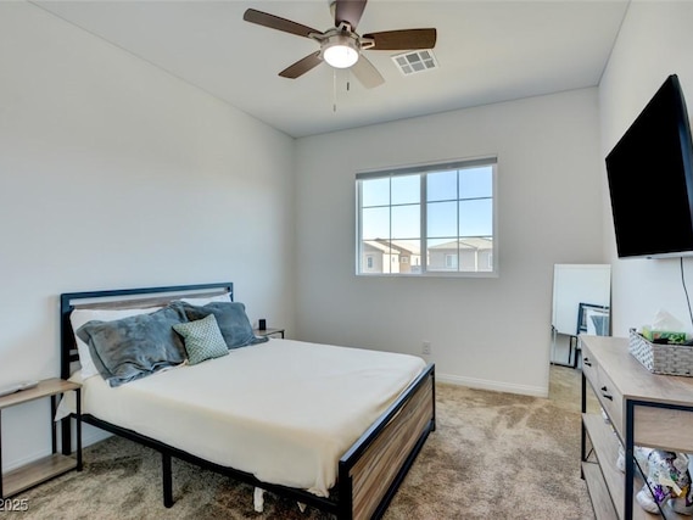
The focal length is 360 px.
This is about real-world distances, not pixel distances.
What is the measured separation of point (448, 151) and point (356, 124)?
1.15 m

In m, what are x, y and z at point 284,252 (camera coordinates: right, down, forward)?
(-0.79, -0.09, 4.57)

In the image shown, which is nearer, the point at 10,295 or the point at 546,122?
the point at 10,295

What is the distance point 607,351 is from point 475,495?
1062mm

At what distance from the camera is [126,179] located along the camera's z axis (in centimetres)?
284

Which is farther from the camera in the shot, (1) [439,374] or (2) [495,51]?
(1) [439,374]

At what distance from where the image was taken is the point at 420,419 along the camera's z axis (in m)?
2.46

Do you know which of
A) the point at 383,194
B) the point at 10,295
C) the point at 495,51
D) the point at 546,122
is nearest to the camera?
the point at 10,295

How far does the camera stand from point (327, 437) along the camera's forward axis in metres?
1.54

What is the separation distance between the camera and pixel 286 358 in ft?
8.88

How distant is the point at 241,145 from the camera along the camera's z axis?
392cm

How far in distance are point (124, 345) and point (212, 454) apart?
104 cm

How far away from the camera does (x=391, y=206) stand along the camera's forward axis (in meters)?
4.24

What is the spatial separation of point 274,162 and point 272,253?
113 centimetres

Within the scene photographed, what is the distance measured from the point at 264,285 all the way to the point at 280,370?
6.46 feet

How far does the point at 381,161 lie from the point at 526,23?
1.99m

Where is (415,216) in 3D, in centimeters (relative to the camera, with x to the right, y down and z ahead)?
(80, -50, 409)

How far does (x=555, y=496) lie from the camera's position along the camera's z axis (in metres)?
1.98

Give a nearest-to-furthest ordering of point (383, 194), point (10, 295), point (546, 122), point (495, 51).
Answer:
point (10, 295) < point (495, 51) < point (546, 122) < point (383, 194)

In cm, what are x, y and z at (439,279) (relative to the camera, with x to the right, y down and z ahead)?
(101, 21, 388)

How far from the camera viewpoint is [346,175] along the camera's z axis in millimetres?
4410

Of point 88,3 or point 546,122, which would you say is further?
point 546,122

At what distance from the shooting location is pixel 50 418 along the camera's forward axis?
240 centimetres
